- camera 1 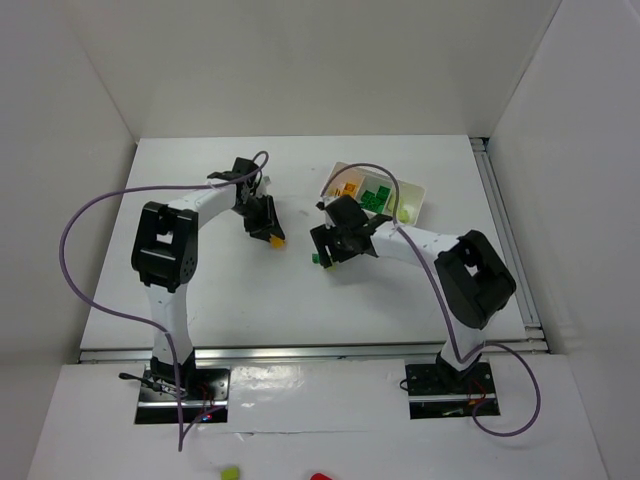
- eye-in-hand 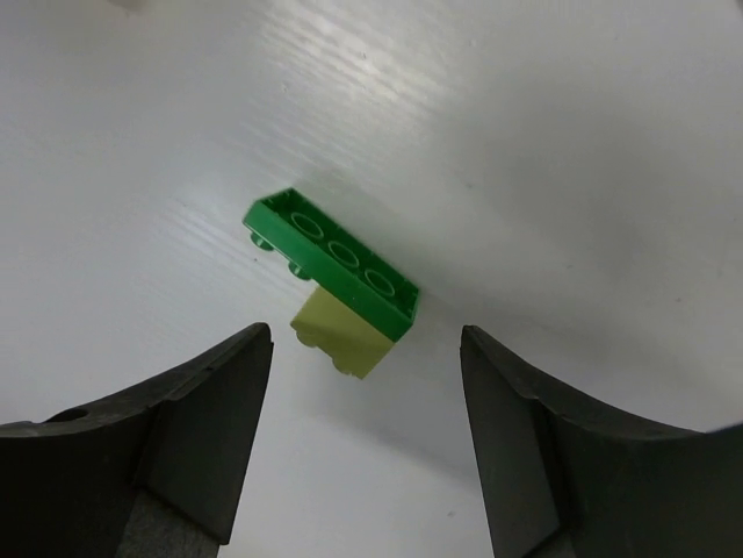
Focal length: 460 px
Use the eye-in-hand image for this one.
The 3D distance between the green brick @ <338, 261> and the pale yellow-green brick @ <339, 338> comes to 1.1 in.
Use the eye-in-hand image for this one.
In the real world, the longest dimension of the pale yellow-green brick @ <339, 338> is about 1.3 in.
